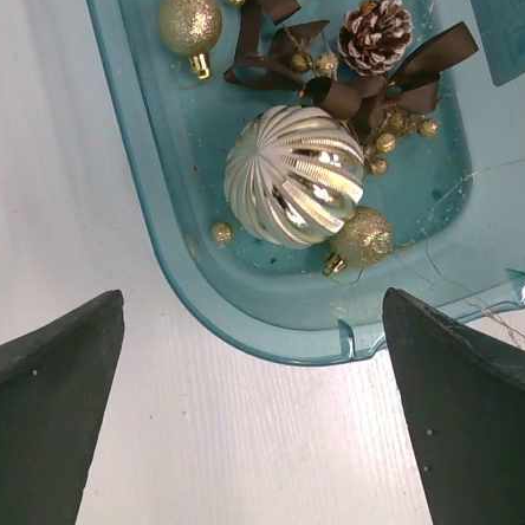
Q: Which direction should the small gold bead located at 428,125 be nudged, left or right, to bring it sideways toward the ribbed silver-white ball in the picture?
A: Left.
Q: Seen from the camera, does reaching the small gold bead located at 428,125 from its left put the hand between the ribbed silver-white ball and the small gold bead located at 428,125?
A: Yes.
